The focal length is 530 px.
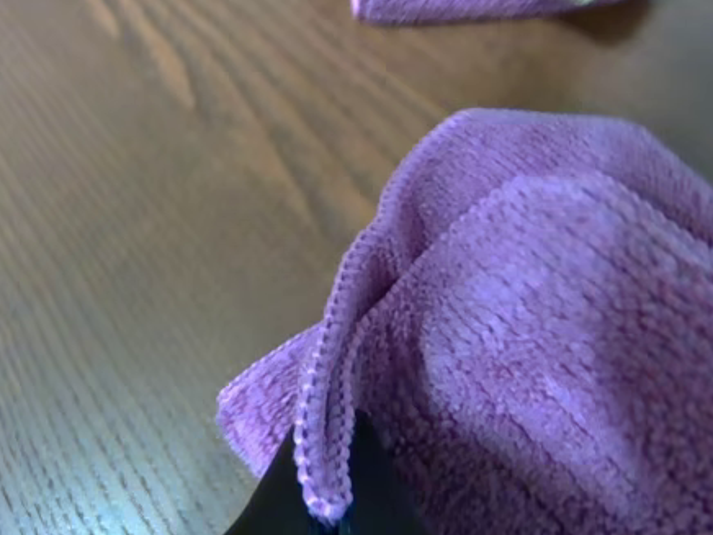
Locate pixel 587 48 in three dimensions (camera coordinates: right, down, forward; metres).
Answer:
(0.090, -0.086, 0.210)

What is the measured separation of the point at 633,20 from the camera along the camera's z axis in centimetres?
21.6

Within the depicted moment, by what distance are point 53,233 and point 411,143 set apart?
0.13 metres

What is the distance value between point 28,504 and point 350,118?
6.26 inches

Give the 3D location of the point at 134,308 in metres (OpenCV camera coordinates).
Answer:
(-0.070, 0.013, 0.164)

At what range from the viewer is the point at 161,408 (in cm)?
14.9

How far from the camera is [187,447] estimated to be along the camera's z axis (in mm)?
144

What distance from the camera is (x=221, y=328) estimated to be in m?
0.16

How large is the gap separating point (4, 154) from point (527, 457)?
20.9 centimetres

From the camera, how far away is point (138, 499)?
0.14 metres

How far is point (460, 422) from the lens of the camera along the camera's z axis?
110 mm

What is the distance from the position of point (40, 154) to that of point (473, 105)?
0.544 ft

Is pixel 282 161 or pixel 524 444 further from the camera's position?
pixel 282 161

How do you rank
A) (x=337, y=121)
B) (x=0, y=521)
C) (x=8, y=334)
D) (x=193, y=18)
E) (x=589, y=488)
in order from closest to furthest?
1. (x=589, y=488)
2. (x=0, y=521)
3. (x=8, y=334)
4. (x=337, y=121)
5. (x=193, y=18)

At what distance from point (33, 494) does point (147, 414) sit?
36mm

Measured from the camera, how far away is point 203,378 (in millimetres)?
153

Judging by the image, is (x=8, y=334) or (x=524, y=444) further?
(x=8, y=334)

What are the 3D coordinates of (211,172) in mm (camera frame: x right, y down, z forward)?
(-52, -34, 188)

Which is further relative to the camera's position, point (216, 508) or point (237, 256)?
point (237, 256)

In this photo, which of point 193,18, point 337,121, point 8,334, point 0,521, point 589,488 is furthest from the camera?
point 193,18

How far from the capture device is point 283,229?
6.92 inches

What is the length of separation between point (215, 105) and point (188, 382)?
11.0cm

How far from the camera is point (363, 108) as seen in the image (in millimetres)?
200
